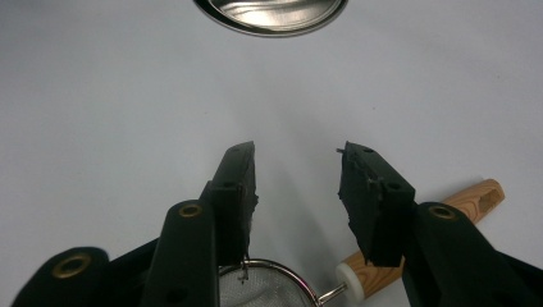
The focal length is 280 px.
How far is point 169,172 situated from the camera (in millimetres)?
176

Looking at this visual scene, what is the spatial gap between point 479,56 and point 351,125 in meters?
0.137

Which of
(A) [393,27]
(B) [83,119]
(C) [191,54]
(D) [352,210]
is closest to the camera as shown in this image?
(D) [352,210]

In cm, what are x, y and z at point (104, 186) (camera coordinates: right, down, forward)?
(-10.2, 2.0, 17.0)

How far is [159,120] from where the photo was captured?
189 mm

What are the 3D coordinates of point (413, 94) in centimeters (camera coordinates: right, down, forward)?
(10.9, -4.6, 21.2)

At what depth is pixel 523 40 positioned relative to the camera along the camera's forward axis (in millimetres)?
241

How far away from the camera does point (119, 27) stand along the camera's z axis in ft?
0.713

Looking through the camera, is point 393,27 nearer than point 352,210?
No

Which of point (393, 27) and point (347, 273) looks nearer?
point (347, 273)

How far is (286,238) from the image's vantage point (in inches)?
6.53

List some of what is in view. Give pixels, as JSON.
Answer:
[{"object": "strainer", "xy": [265, 285]}]

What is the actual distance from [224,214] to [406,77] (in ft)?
0.660

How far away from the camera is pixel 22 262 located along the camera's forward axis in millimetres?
152

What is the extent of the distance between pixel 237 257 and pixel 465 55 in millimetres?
256

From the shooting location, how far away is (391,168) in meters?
0.084

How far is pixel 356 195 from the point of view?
0.089 m

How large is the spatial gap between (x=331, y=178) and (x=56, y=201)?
0.553 ft
